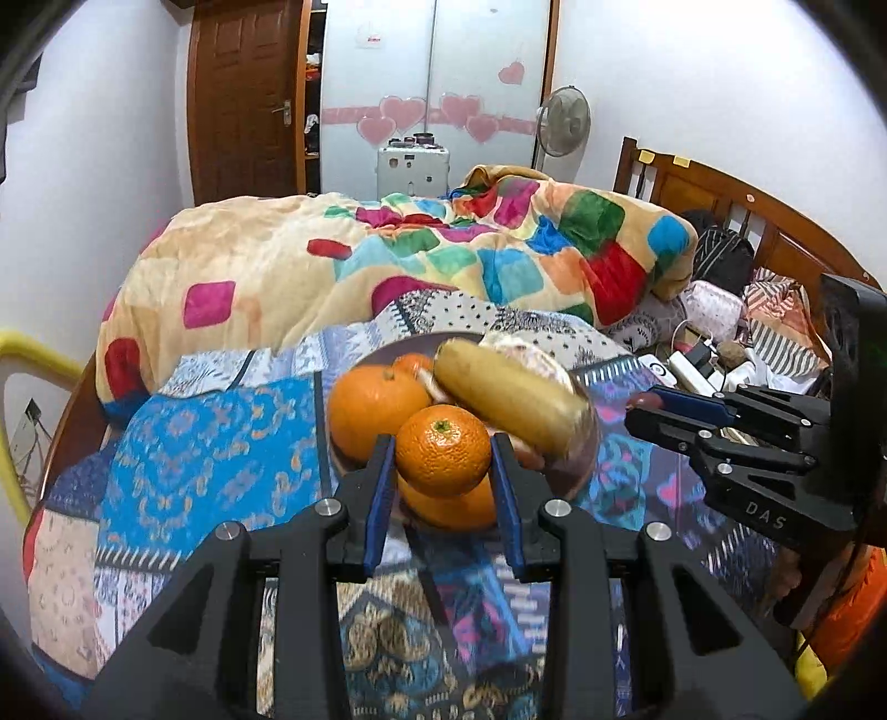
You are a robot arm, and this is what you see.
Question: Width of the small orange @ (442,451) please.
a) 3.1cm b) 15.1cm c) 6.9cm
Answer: a

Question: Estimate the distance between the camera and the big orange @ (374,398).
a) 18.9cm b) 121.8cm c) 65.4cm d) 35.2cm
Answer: a

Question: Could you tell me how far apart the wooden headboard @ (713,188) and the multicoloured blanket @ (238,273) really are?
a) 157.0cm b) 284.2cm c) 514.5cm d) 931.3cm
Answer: a

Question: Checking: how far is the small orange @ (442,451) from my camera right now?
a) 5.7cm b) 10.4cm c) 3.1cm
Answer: b

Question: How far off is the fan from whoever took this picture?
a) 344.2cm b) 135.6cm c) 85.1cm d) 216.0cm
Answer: b

